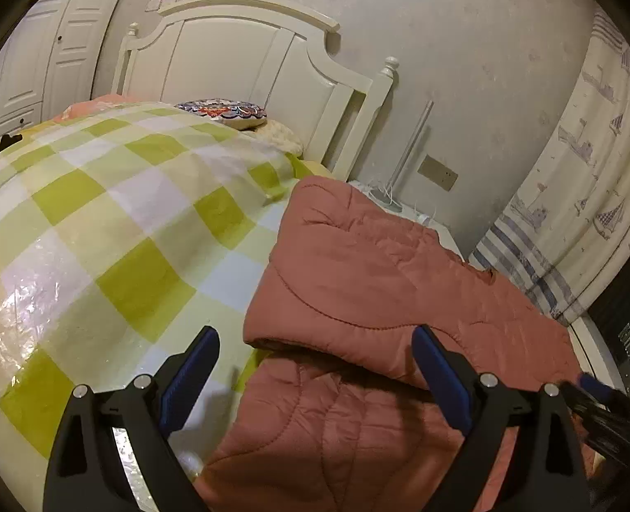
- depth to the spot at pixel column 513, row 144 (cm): 78
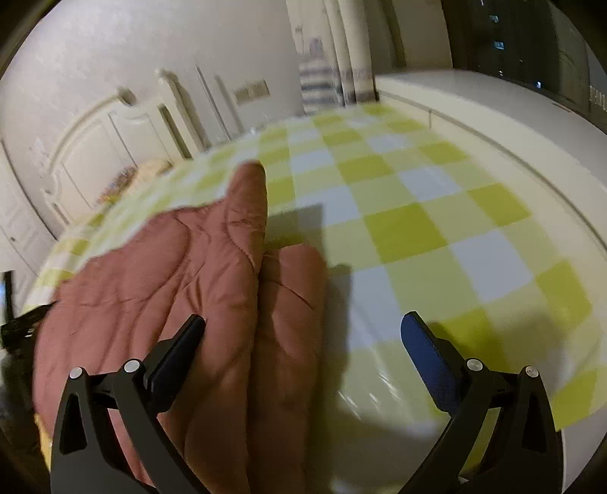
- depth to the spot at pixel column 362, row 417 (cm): 9
